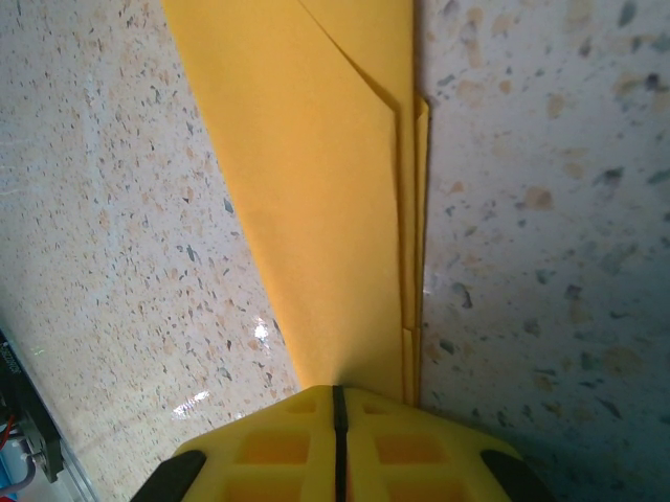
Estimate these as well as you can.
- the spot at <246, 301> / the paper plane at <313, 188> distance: 43 mm
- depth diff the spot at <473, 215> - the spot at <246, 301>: -46 mm
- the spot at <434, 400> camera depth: 77 mm
